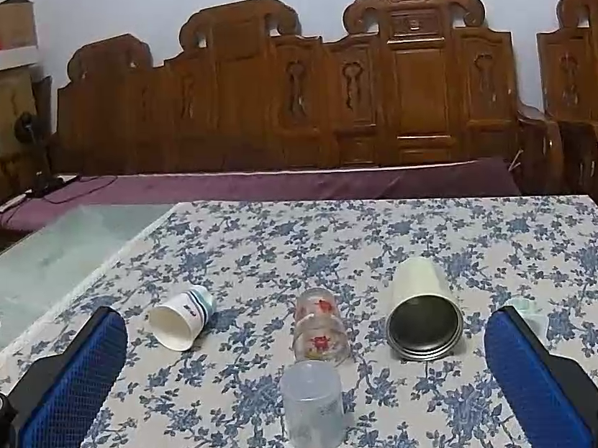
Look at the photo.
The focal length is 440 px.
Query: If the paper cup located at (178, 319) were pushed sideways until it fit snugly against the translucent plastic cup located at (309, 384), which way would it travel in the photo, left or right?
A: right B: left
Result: A
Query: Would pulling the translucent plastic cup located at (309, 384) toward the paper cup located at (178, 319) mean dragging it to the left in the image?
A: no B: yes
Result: B
